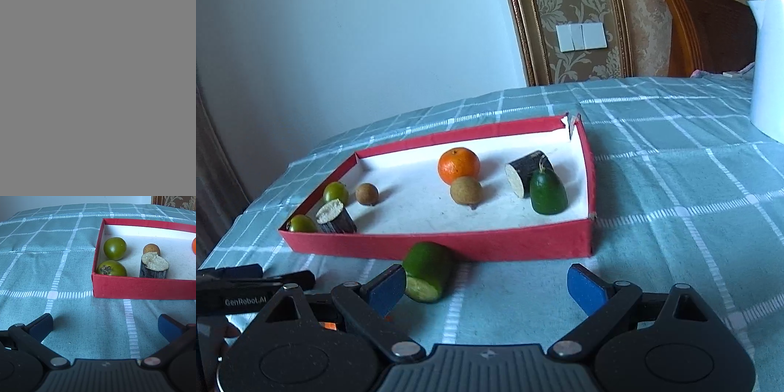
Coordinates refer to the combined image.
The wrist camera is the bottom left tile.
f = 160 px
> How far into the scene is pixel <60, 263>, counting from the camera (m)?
0.236 m
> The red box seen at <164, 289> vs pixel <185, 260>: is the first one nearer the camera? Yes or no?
Yes
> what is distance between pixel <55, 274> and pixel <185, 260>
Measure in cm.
20.7 cm
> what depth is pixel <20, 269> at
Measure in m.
0.227 m
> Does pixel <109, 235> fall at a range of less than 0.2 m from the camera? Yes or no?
No
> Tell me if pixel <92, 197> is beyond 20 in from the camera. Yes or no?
Yes
